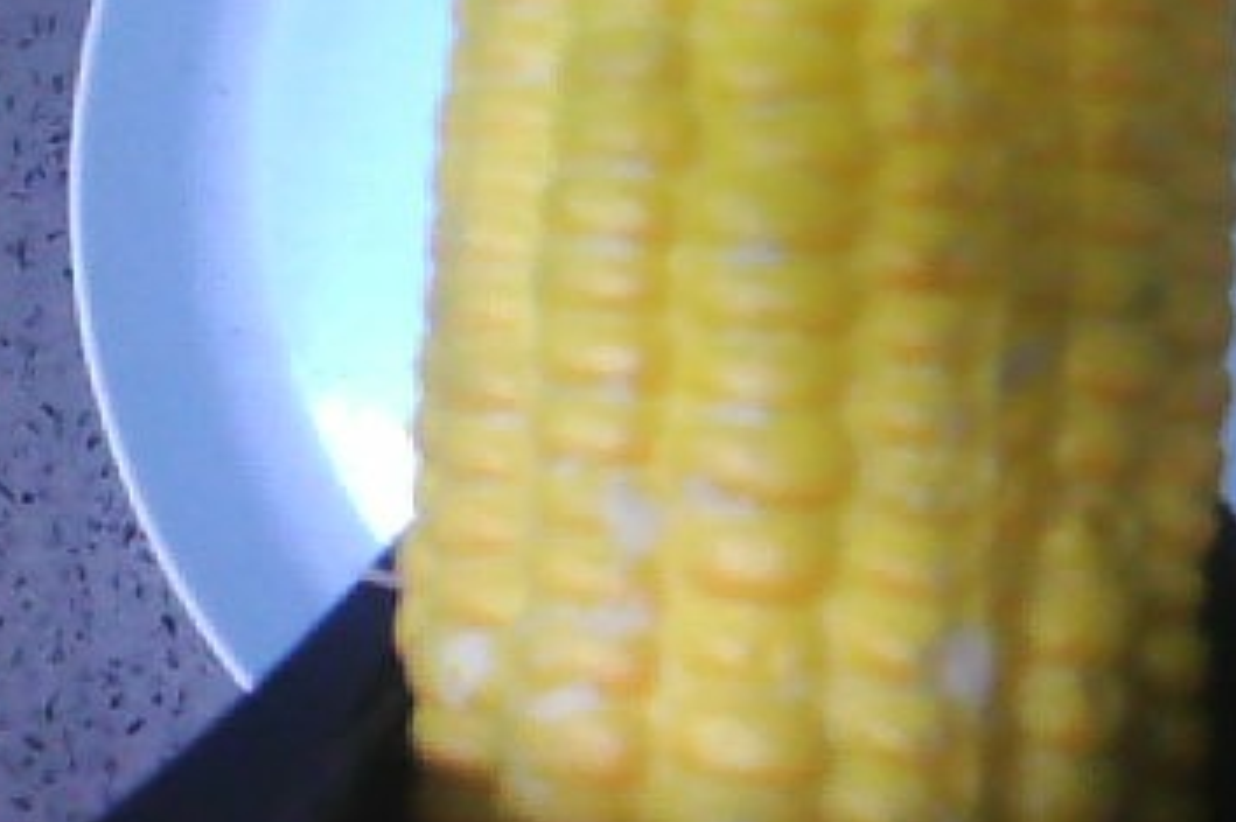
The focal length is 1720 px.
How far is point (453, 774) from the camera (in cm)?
8.2
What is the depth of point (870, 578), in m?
0.079
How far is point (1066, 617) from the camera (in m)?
0.083
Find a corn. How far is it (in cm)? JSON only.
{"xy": [821, 417], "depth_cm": 7.9}
